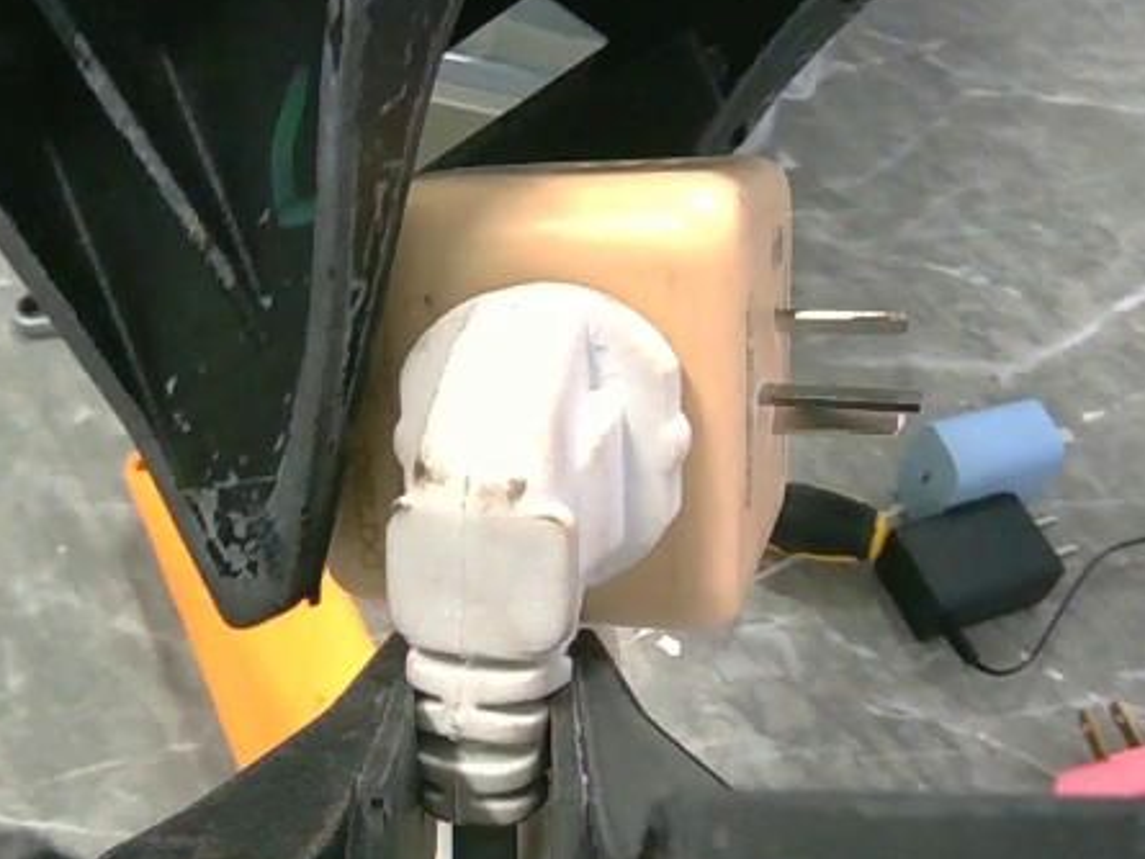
Question: Give an estimate of the overall length of the white plug.
Answer: Approx. 5.5 cm

Question: Tell me the distance between the camera and the white plug.
Answer: Approx. 10.7 cm

Question: Find the distance between the beige cube socket and the camera.
Answer: Approx. 12.0 cm

